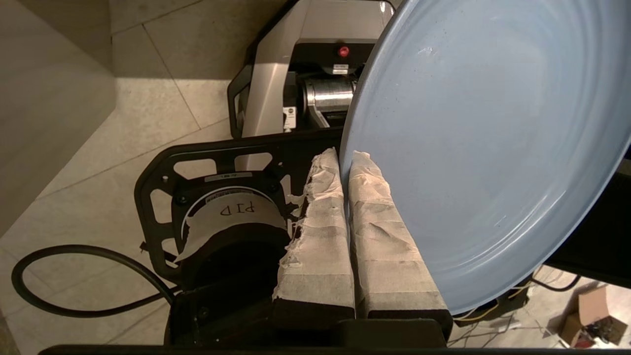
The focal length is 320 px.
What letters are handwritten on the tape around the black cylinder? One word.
PID

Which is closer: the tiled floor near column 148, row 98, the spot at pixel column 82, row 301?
the tiled floor near column 148, row 98

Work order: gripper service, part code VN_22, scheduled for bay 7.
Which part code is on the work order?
Part code VN_22

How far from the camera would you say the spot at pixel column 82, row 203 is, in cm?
about 101.0 centimetres

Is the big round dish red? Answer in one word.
No

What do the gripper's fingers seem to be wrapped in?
They seem to be wrapped in pale, wrinkled tape.

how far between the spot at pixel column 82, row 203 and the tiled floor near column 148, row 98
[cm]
about 41.2 centimetres

